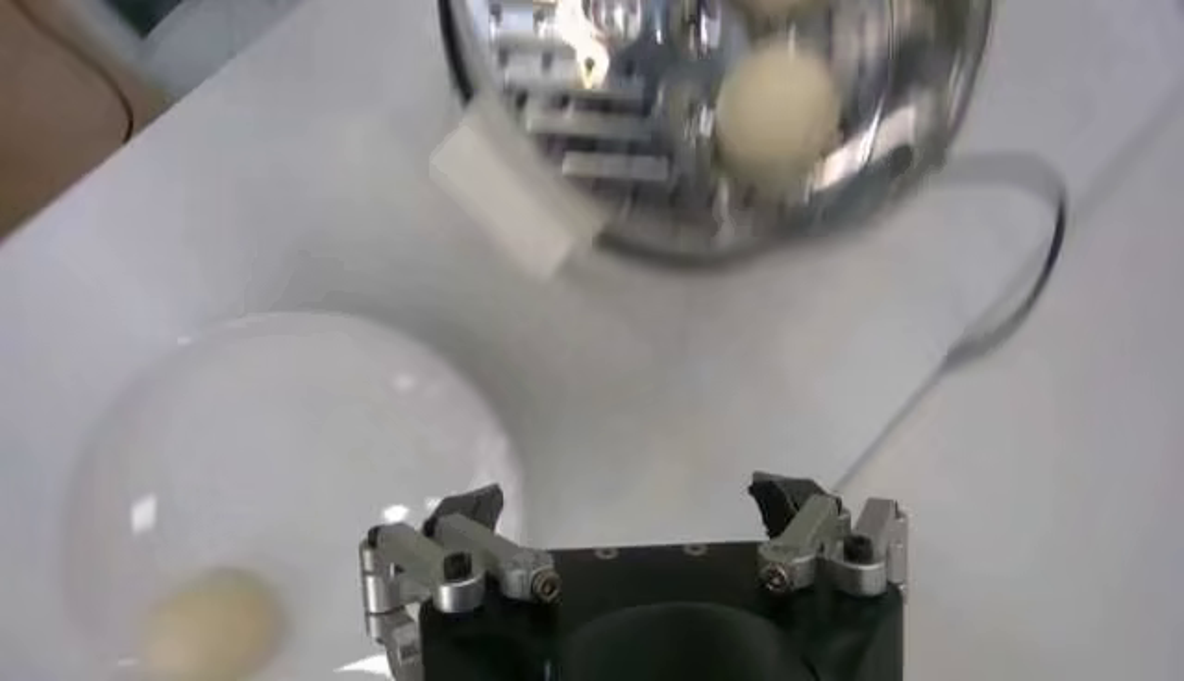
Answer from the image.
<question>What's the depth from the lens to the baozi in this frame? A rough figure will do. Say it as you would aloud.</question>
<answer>thirty-six centimetres</answer>
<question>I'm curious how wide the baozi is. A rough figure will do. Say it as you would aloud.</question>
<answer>eight centimetres</answer>
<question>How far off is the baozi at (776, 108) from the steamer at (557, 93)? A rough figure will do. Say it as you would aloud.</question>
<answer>thirteen centimetres</answer>
